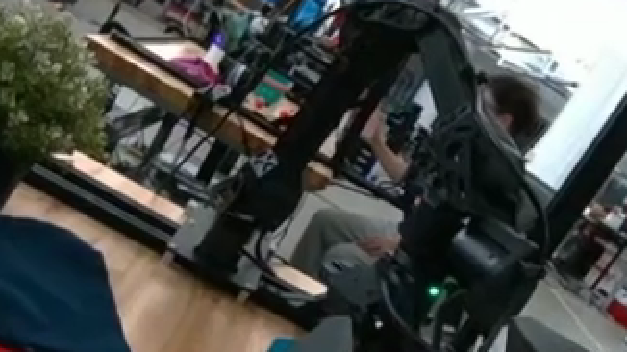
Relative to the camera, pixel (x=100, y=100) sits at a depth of six hundred ninety-five millimetres.
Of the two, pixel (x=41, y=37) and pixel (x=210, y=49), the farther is pixel (x=210, y=49).
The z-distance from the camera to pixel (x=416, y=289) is five hundred fifty-two millimetres.
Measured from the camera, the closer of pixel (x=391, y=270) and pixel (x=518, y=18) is pixel (x=391, y=270).
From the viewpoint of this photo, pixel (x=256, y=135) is one thousand nine hundred millimetres away.
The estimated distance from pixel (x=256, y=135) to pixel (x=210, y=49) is six hundred fifty-eight millimetres.
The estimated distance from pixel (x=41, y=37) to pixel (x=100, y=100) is eighty-four millimetres.
